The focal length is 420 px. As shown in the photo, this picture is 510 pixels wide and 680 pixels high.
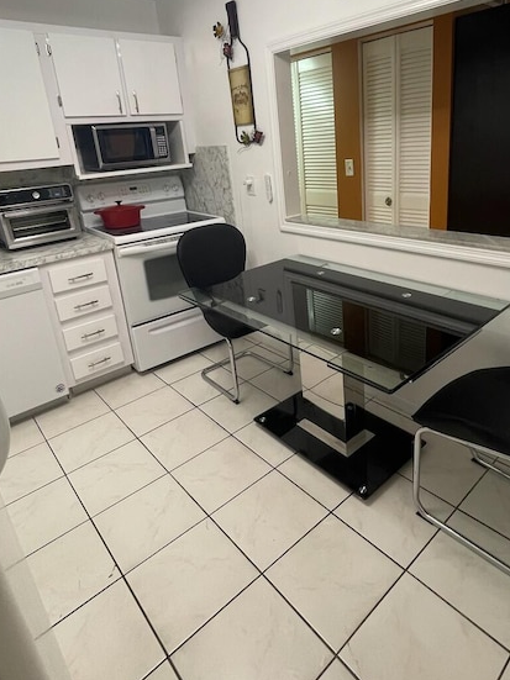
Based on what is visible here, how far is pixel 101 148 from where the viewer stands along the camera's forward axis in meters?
2.64

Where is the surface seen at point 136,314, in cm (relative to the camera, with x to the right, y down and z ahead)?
(-75, -20, 281)

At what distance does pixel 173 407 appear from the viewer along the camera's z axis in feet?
8.57

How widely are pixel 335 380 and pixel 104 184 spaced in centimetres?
214

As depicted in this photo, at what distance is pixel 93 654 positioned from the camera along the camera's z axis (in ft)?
4.98

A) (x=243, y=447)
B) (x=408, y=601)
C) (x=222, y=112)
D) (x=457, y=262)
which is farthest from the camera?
(x=222, y=112)

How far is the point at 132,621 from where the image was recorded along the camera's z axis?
159 cm

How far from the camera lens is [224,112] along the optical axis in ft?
8.69

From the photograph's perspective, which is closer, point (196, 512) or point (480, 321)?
point (480, 321)

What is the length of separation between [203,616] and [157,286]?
1.85 m

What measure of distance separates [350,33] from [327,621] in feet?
7.81

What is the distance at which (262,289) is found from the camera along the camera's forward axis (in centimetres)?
213

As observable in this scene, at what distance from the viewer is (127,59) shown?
2.57m

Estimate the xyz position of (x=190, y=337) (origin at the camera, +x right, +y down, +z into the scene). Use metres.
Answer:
(-0.44, -0.05, 3.09)

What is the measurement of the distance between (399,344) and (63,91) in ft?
8.08

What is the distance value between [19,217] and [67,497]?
1573 mm

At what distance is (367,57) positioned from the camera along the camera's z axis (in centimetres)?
306

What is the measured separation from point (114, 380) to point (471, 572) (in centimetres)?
231

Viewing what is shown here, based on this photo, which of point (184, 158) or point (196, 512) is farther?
point (184, 158)

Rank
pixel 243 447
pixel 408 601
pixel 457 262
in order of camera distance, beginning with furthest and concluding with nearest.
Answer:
pixel 243 447, pixel 457 262, pixel 408 601

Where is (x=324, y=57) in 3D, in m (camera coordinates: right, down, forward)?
(0.61, -2.53, 3.30)

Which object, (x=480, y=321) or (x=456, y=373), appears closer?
(x=480, y=321)

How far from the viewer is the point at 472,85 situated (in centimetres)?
233
